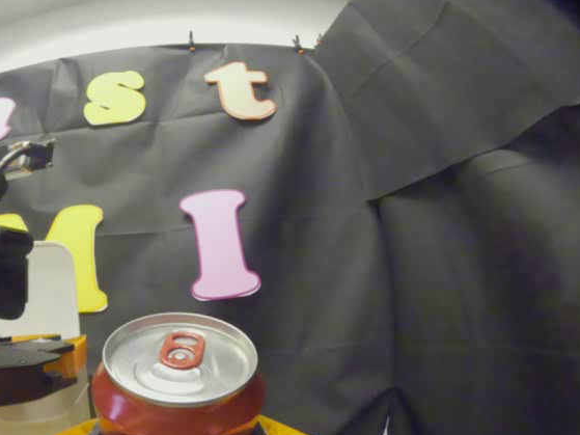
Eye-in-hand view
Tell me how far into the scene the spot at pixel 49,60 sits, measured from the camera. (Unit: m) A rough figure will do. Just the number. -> 0.88
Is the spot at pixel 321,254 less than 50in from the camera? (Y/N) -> Y
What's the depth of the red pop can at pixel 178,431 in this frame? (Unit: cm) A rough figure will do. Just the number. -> 8
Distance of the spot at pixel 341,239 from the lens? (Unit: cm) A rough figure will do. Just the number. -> 86
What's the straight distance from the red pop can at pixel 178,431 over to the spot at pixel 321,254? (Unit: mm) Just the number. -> 776
